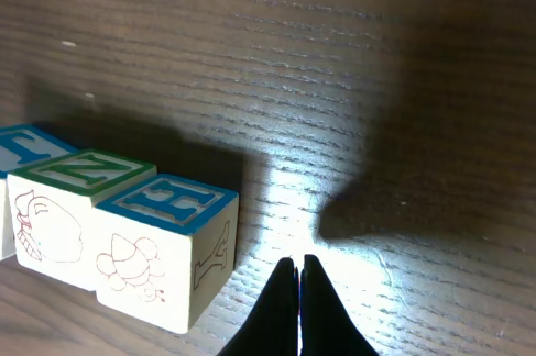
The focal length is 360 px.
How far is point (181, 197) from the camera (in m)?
0.102
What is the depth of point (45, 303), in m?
0.155
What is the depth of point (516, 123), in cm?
8.3
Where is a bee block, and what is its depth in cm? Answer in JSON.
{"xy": [167, 222], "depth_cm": 8.9}
